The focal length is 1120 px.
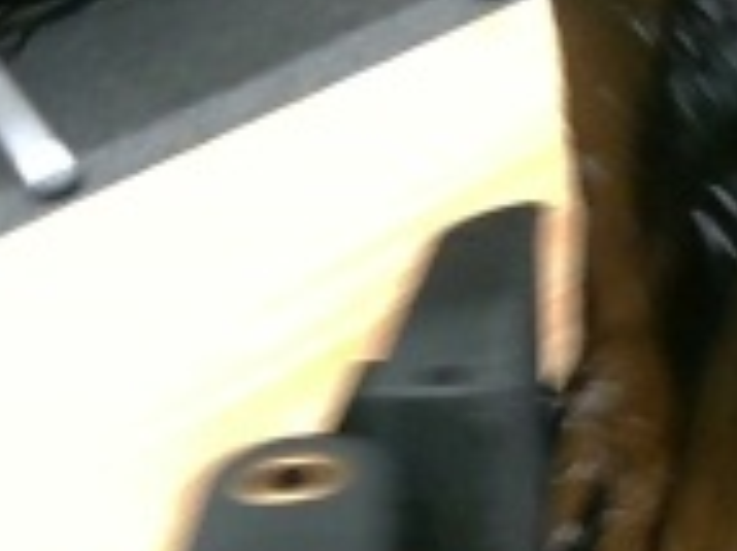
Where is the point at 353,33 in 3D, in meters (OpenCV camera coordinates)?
(-0.014, -0.402, 1.956)

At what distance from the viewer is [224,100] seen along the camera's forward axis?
73.44 inches

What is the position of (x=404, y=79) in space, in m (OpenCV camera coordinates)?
(0.018, -0.083, 0.492)

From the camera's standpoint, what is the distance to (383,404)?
8.3cm

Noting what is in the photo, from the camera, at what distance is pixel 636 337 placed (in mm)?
112

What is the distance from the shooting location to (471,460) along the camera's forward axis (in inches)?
3.23

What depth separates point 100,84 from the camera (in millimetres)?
1976

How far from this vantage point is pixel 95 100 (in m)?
1.939

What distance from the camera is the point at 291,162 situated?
1.508ft

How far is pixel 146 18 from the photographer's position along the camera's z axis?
213.2cm

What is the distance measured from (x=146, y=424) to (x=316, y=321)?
61 mm

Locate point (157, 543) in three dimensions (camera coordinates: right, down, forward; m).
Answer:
(-0.055, 0.074, 0.326)

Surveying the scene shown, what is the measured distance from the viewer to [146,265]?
1.401ft

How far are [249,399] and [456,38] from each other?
0.223 m
